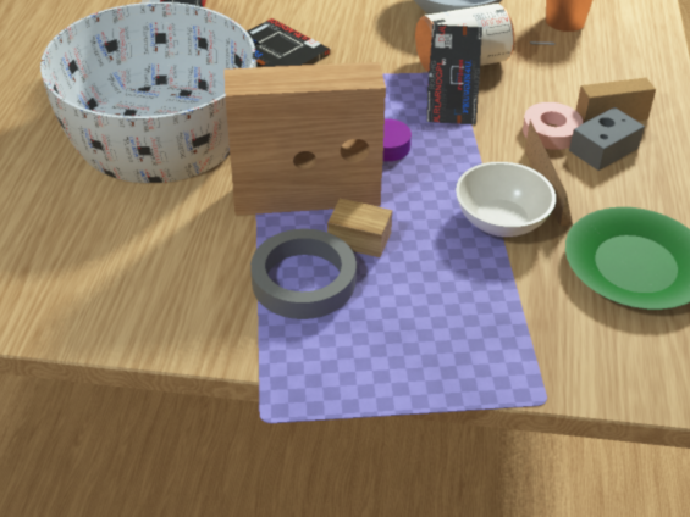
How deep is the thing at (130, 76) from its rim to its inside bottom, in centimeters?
About 10.2 cm.
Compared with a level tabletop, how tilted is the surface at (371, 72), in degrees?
About 0°.
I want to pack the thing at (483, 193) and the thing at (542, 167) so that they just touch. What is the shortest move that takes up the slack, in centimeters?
About 0.8 cm.
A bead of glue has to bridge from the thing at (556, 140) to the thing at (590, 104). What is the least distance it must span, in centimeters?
About 0.6 cm.
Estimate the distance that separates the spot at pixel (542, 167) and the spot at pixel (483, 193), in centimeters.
About 7.7 cm.
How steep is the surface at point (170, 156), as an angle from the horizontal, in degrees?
About 77°.
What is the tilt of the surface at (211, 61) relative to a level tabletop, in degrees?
About 76°.
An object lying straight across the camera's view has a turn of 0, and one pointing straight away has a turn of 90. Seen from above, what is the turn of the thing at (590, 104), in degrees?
About 13°.
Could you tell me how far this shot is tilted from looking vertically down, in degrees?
About 46°.
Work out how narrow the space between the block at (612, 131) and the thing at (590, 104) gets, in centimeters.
About 0.7 cm.
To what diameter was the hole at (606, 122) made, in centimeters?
About 1.9 cm.
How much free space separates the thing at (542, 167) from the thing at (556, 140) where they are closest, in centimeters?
About 0.8 cm.
